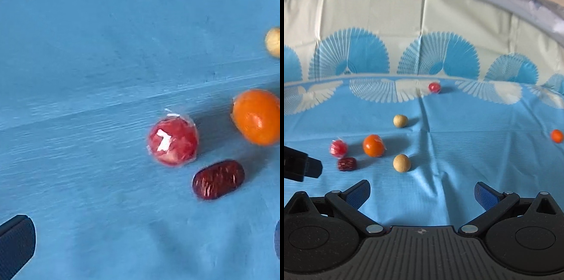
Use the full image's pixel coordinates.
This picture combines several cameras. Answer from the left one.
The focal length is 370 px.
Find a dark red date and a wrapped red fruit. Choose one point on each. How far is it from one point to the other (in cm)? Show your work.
Dark red date: pixel (218, 179), depth ≈ 21.2 cm
Wrapped red fruit: pixel (173, 143), depth ≈ 21.5 cm
Difference across the image ≈ 3.4 cm
Depth difference = 21.5 - 21.2 = 0.3 cm
Distance = √(difference across the image² + depth difference²) = √(3.4² + 0.3²) = 3.4 cm
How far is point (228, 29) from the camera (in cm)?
28.7
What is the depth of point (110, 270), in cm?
19.4
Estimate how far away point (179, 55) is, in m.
0.272
